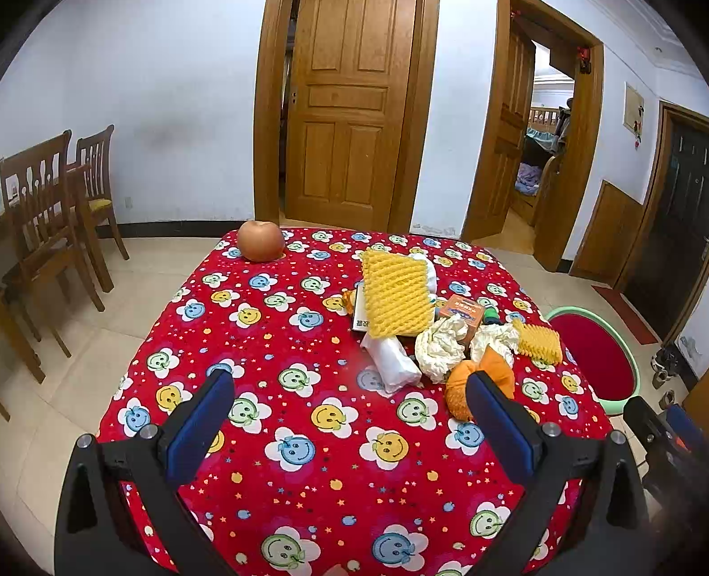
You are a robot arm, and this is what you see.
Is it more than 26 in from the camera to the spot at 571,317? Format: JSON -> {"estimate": false}
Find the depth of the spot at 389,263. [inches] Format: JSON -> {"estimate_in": 10.7}
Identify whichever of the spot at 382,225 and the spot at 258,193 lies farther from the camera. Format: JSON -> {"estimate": "spot at 382,225"}
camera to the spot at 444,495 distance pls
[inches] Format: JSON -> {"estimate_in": 6.2}
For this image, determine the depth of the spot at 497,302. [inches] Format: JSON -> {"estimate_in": 14.9}
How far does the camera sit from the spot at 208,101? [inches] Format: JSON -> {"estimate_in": 46.4}
